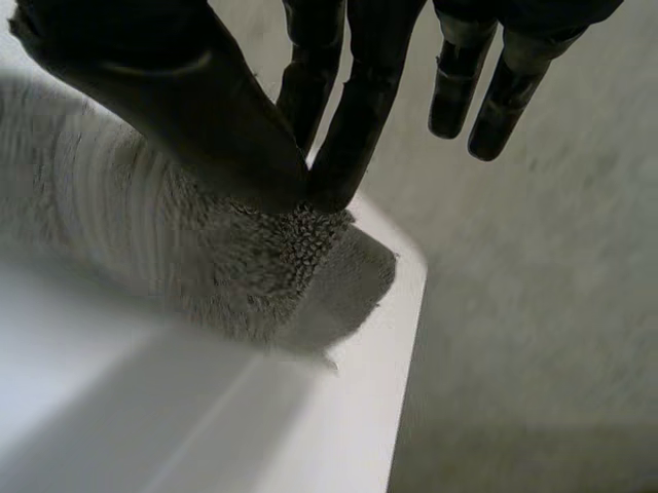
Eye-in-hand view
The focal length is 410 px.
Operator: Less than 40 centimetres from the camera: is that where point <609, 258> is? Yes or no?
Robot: No.
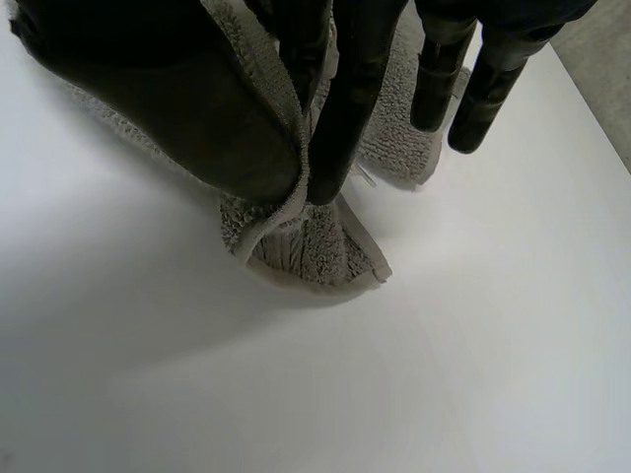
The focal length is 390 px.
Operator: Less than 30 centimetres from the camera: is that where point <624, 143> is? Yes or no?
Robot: No.
